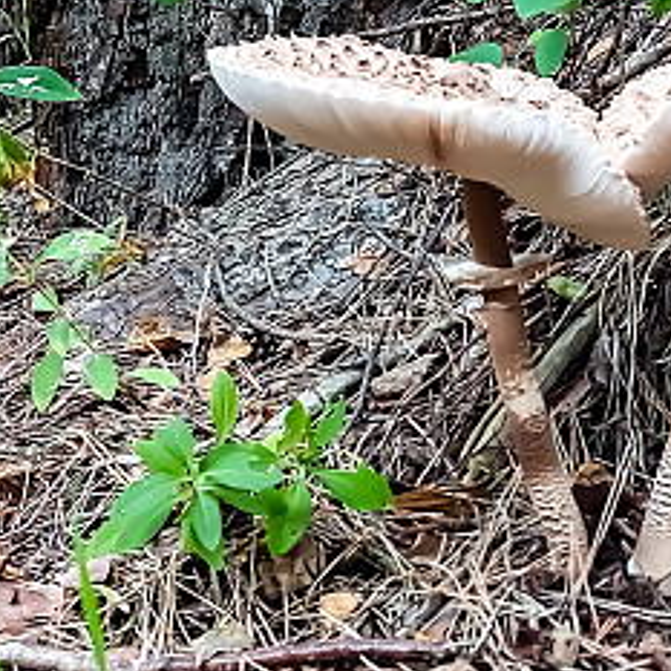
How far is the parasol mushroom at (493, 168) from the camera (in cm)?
58.0
